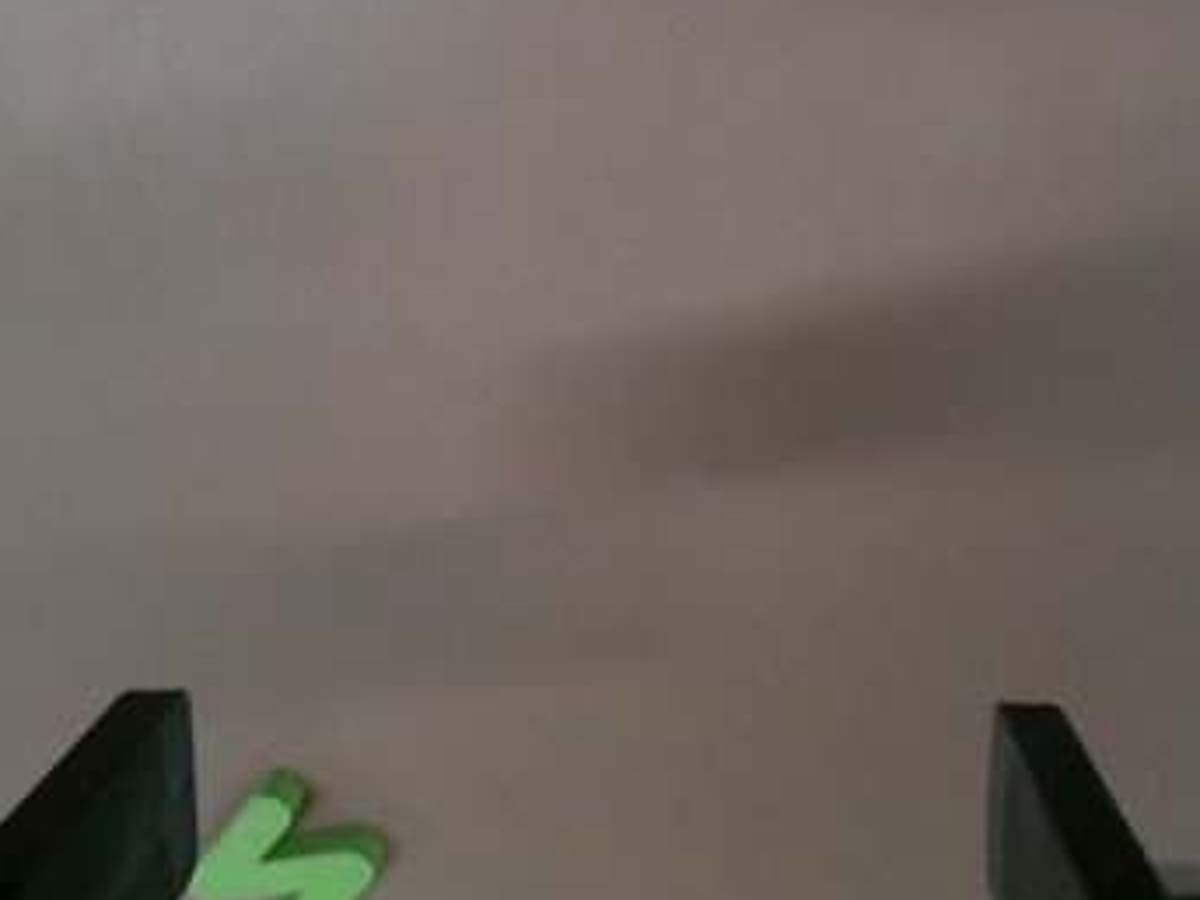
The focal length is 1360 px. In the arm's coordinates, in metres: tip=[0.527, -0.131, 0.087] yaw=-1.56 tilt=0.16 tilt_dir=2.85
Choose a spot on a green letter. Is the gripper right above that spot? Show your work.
Green letter: pixel (292, 866)
Going straight down, the gripper lands at: (647, 469)
Gap right in the image ≈ -0.075 m
Gap up in the image ≈ -0.085 m
Image right, in the arm's axes = (cos(yaw), sin(yaw)) = (cos(-1.56), sin(-1.56)) = (0.011, -1.000)
Image up, in the arm's axes = (-sin(yaw), cos(yaw)) = (1.000, 0.011)
Move = gap right × image right + gap up × image up = -0.075 × (0.011, -1.000) + (-0.085) × (1.000, 0.011) = (-0.086, 0.074) m
Target = tip + move = (0.527, -0.131) + (-0.086, 0.074) = (0.441, -0.057) m
Distance to move = √((-0.086)² + 0.074²) = 0.113 m
Lined up (within 0.02 m)? 0.113 ≥ 0.02, so no
